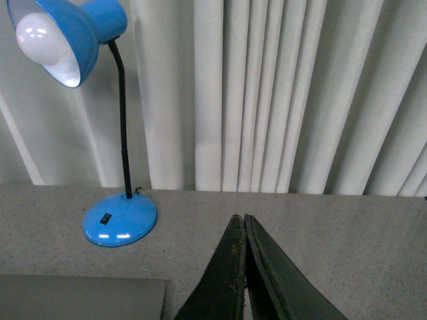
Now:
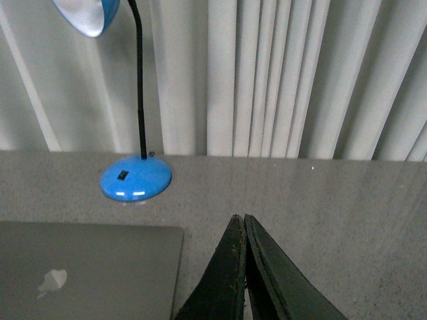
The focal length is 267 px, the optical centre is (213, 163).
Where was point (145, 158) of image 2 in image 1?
[130, 197]
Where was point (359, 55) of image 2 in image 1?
[348, 96]
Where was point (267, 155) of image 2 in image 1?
[256, 191]
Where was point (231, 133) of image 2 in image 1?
[219, 169]
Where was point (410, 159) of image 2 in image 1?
[402, 193]
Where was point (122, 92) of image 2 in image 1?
[107, 128]
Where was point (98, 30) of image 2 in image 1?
[76, 80]
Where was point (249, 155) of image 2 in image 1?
[238, 190]
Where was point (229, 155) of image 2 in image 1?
[218, 190]
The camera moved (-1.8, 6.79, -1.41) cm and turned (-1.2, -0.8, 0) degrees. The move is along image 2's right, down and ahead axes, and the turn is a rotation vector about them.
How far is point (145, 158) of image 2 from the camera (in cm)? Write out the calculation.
Same point in image 1: (130, 197)
Lens distortion: small
Without the rotation = (130, 197) rotated by (1.2, 0.8, 0) degrees = (134, 191)
Parallax in y = 191 - 158 = 33 px
Pixels from centre = 191 - 163 = 28 px
Depth = (focal length × move down - pixels from centre × move ahead) / parallax = (267 × 6.79 - 28 × (-1.41)) / 33 = (1812.93 - (-39.48)) / 33 = 1852.41 / 33 = 56.1 cm
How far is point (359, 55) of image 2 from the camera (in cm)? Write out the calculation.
Same point in image 1: (348, 96)
Lens distortion: small
Without the rotation = (348, 96) rotated by (1.2, 0.8, 0) degrees = (353, 90)
Parallax in y = 90 - 55 = 35 px
Pixels from centre = 90 - 163 = -73 px
Depth = (focal length × move down - pixels from centre × move ahead) / parallax = (267 × 6.79 - (-73) × (-1.41)) / 35 = (1812.93 - 102.93) / 35 = 1710 / 35 = 48.9 cm
